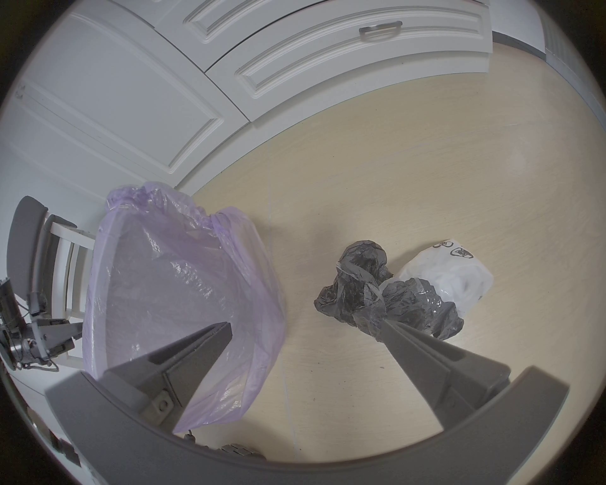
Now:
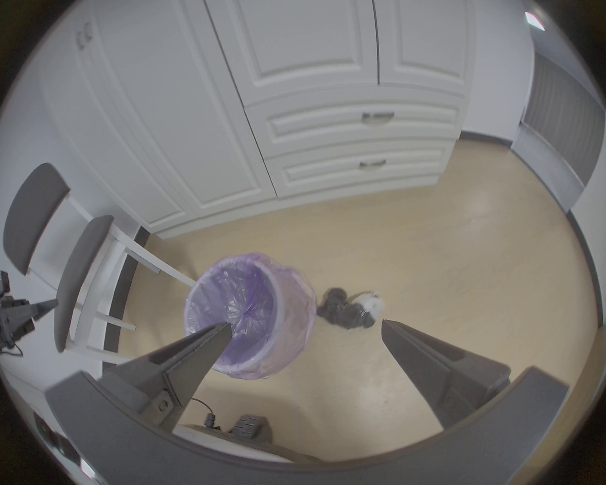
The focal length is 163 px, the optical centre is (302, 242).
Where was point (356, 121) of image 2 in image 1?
out of view
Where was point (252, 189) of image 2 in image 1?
[212, 123]
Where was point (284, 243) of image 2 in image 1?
[268, 182]
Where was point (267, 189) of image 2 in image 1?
[231, 115]
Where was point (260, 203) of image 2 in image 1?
[233, 140]
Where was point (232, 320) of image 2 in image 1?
[164, 324]
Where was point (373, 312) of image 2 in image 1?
[461, 302]
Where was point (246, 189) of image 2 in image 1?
[204, 126]
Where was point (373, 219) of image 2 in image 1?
[412, 112]
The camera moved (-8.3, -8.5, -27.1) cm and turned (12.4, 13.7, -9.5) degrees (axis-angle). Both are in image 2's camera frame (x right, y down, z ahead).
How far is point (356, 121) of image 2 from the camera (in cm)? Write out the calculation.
Match in image 1: out of view, so can't triangulate
Depth ≈ 43.1 cm
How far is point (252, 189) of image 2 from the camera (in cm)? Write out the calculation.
Match in image 1: (212, 123)
Lens distortion: too large to triangulate
Depth ≈ 63.4 cm
